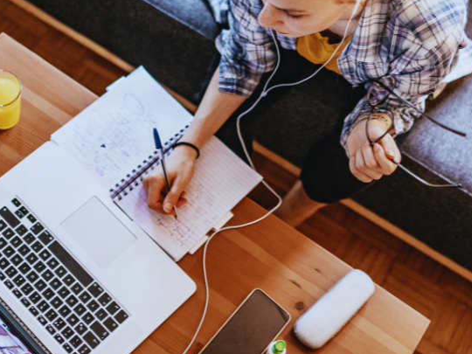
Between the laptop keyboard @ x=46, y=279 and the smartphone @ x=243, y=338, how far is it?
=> 32 cm
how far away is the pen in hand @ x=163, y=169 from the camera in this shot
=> 133 cm
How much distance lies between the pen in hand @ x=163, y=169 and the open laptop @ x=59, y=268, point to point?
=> 22 cm
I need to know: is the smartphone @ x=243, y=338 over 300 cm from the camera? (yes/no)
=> no
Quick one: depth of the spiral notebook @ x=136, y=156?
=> 138 cm
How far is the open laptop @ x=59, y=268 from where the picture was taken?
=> 126 cm
